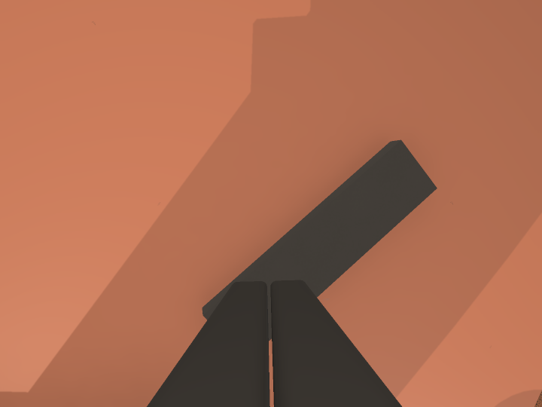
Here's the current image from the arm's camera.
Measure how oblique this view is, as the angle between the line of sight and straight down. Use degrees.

11°

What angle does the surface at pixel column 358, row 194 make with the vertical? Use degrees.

90°

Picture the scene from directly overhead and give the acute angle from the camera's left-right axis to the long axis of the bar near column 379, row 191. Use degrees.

40°

